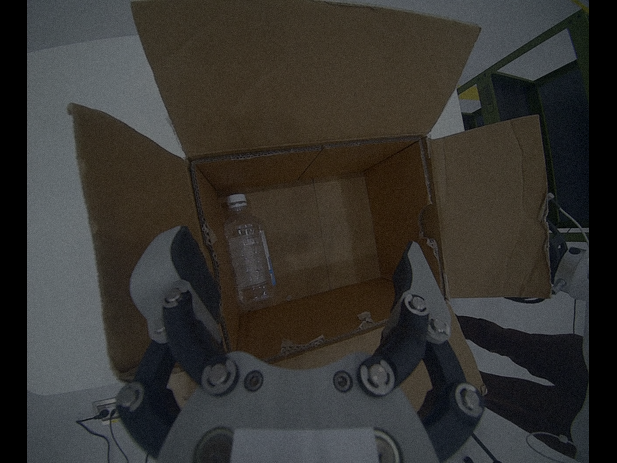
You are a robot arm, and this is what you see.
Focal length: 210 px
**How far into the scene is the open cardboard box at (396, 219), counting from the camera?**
360 mm.

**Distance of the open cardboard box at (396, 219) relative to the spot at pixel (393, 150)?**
116 mm.

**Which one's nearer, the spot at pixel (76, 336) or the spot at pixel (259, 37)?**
The spot at pixel (259, 37).

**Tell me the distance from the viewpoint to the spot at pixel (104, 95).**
322 mm.

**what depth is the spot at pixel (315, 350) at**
240 mm.

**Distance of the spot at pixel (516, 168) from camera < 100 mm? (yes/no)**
No.

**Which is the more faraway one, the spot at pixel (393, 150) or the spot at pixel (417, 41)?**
The spot at pixel (393, 150).

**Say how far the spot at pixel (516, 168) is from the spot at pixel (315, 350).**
326 mm.

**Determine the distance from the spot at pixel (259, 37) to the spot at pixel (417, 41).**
143 mm.

